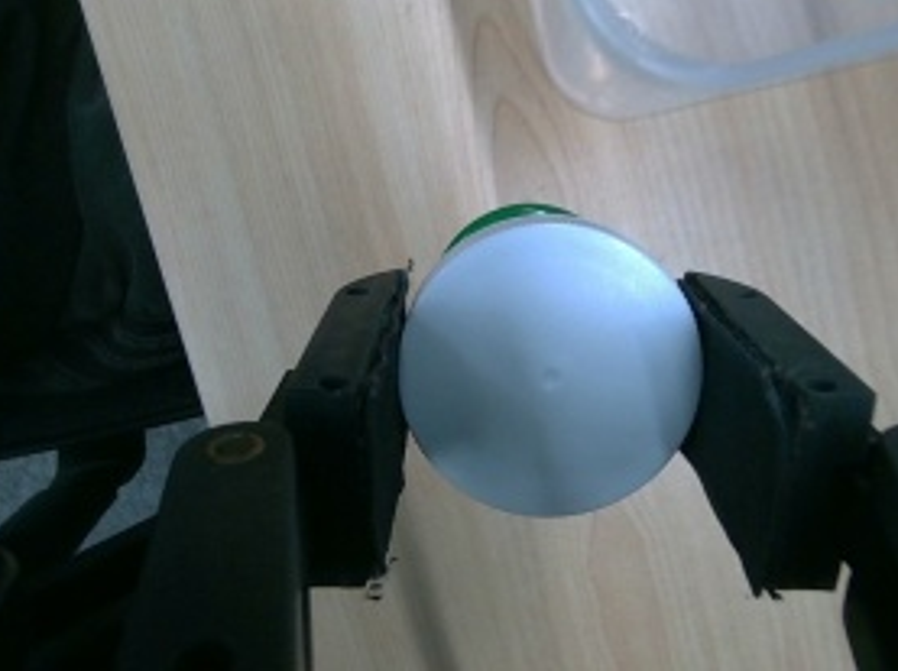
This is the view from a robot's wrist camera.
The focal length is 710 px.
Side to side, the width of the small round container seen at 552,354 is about 0.039m.
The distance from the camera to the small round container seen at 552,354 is 0.088m.
